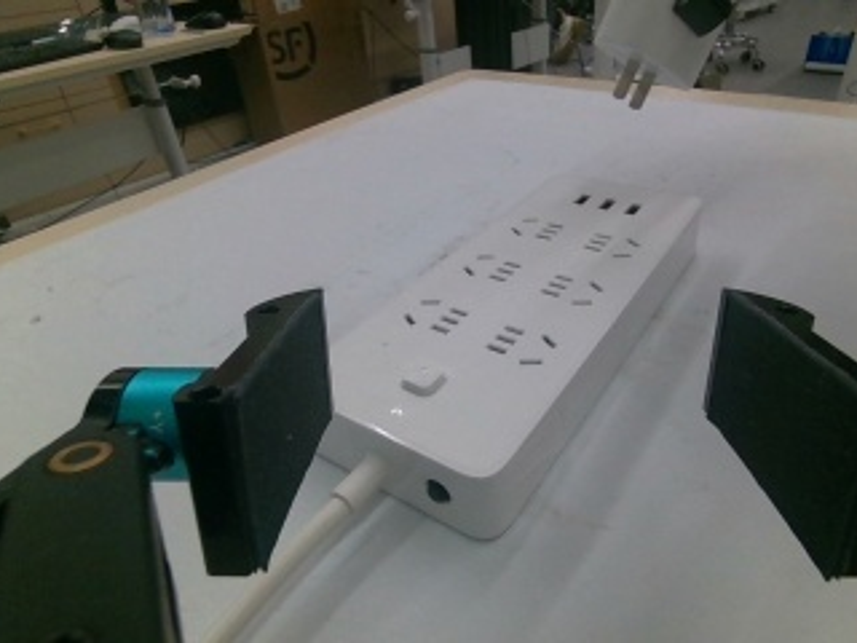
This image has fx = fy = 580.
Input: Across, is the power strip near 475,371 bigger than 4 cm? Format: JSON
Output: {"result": true}
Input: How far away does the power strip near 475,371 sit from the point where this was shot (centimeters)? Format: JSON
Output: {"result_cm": 20.2}
